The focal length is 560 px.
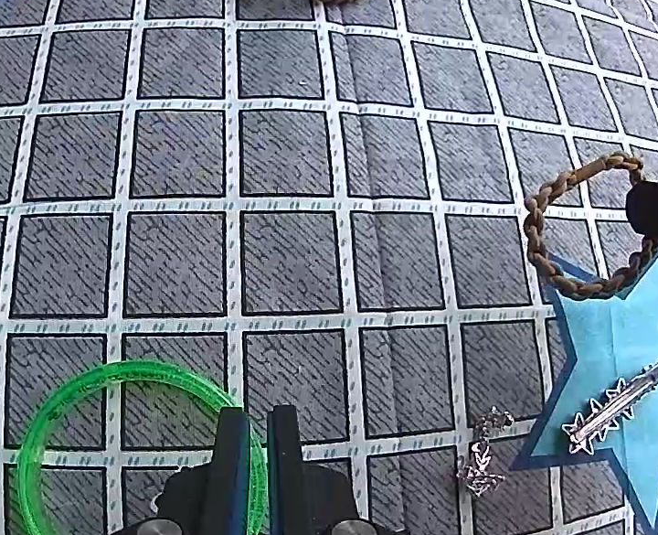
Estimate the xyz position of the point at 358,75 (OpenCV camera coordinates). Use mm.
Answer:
(14, -82, 232)

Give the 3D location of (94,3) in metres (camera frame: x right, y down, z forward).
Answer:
(-0.100, -0.118, 0.215)

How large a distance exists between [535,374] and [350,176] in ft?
0.343

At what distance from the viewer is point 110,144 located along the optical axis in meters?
0.195

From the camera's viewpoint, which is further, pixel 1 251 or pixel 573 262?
pixel 573 262

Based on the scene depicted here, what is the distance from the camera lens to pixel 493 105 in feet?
0.800

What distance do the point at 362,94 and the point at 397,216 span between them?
0.184 feet

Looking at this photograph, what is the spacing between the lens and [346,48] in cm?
23.6

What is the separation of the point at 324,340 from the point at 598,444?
0.123m

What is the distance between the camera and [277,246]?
0.198m

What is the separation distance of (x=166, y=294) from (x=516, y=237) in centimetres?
14.0

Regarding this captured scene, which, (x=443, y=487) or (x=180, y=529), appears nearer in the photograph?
(x=180, y=529)

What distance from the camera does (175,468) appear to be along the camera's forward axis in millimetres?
166

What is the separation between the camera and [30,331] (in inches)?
6.59

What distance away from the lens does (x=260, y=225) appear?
0.655ft

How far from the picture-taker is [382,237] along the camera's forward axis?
20.9 centimetres

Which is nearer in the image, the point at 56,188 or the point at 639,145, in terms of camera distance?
the point at 56,188

